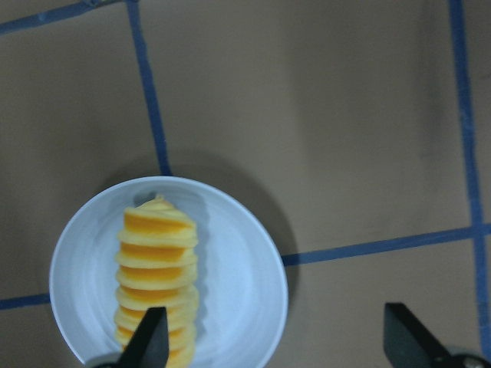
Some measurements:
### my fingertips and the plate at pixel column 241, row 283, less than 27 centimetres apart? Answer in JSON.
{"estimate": true}

